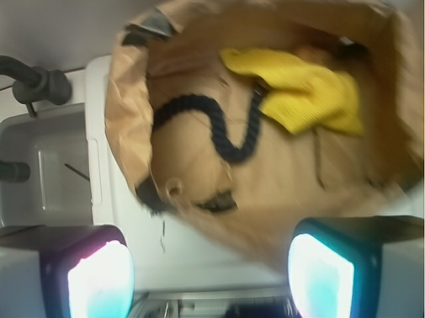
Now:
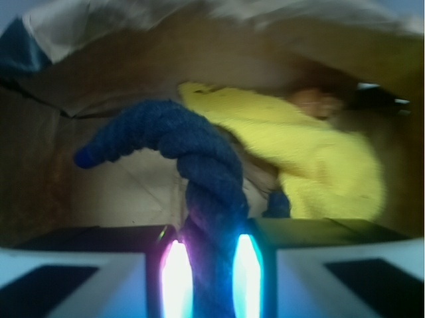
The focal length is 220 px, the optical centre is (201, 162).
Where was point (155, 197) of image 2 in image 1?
[209, 126]
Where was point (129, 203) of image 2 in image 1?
[191, 130]
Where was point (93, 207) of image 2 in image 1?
[166, 134]
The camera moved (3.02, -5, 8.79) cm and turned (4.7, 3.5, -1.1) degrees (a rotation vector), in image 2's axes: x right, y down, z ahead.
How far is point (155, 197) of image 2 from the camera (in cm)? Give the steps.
Same point in image 1: (209, 126)
Lens distortion: small
Corrected for the turn = (209, 126) rotated by (-4.7, -3.5, 1.1) degrees = (196, 144)
Parallax in y = 144 - 197 = -53 px
Pixels from centre = 144 - 162 = -18 px
Depth = (focal length * move down - pixels from centre * move ahead) / parallax = (220 * (-5) - (-18) * 8.79) / (-53) = (-1100 - (-158.22)) / (-53) = -941.78 / (-53) = 17.8 cm
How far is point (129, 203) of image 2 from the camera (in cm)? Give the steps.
Same point in image 1: (191, 130)
Lens distortion: small
Corrected for the turn = (191, 130) rotated by (-4.7, -3.5, 1.1) degrees = (178, 148)
Parallax in y = 148 - 203 = -55 px
Pixels from centre = 148 - 162 = -14 px
Depth = (focal length * move down - pixels from centre * move ahead) / parallax = (220 * (-5) - (-14) * 8.79) / (-55) = (-1100 - (-123.06)) / (-55) = -976.94 / (-55) = 17.8 cm
